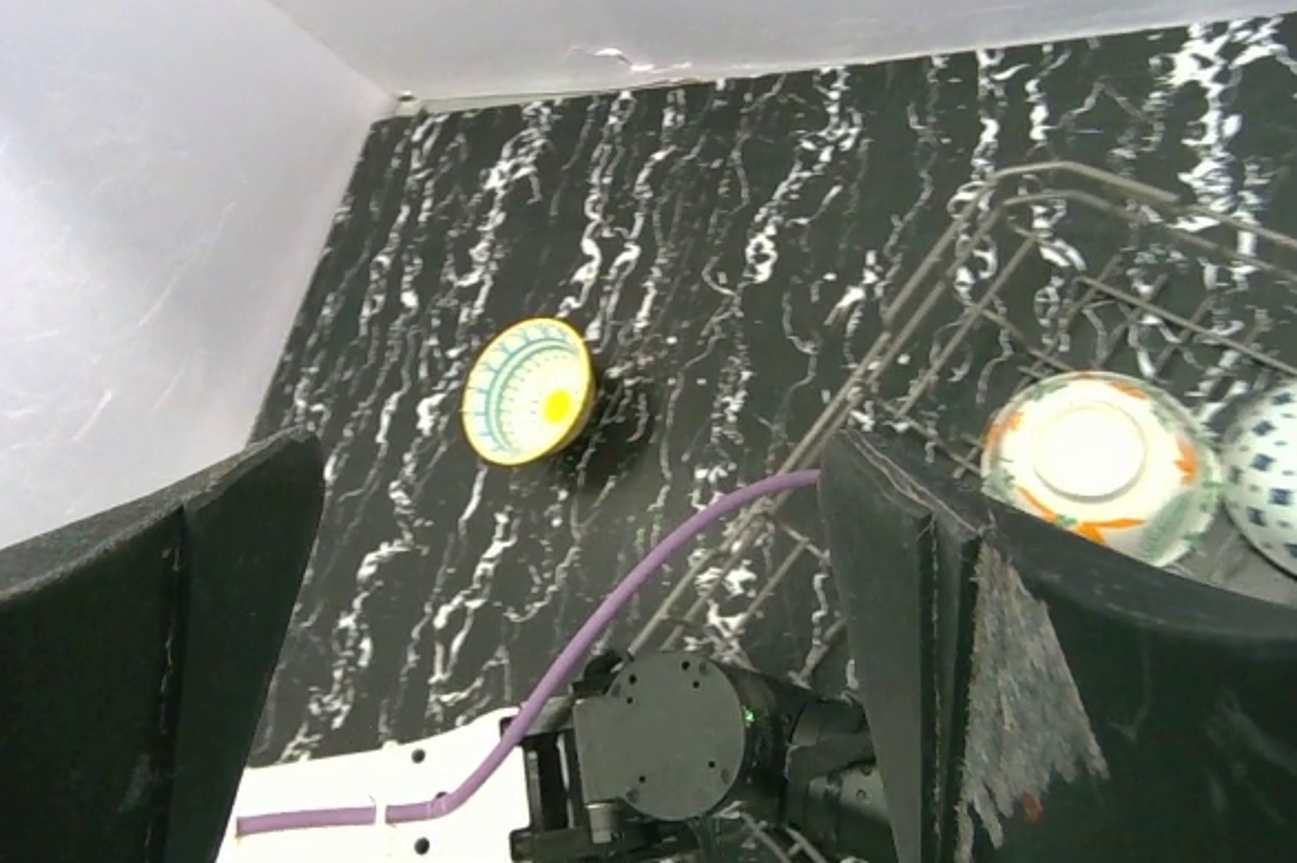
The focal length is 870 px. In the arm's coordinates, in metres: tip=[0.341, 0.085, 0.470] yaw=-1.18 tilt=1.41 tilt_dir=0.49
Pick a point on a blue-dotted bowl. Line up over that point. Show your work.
Blue-dotted bowl: at (1273, 445)
Going straight down, the gripper lands at: (1013, 697)
Offset right in the image ≈ 0.153 m
Offset up in the image ≈ 0.099 m
Image right, in the arm's axes = (cos(yaw), sin(yaw)) = (cos(-1.18), sin(-1.18)) = (0.381, -0.925)
Image up, in the arm's axes = (-sin(yaw), cos(yaw)) = (0.925, 0.381)
Move = offset right * image right + offset up * image up = 0.153 * (0.381, -0.925) + 0.099 * (0.925, 0.381) = (0.150, -0.104) m
Goal = tip + move = (0.341, 0.085) + (0.150, -0.104) = (0.491, -0.019) m
Distance to move = sqrt(0.150^2 + (-0.104)^2) = 0.183 m
Already lined up (within 0.02 m)? 0.183 >= 0.02, so no
